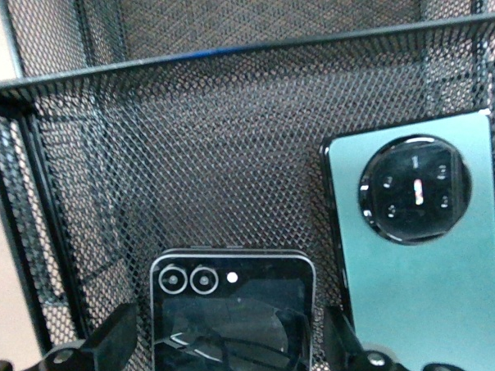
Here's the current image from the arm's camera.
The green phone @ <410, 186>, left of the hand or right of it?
right
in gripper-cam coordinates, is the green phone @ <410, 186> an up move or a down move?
up
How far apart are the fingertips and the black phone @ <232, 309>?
0.021 m
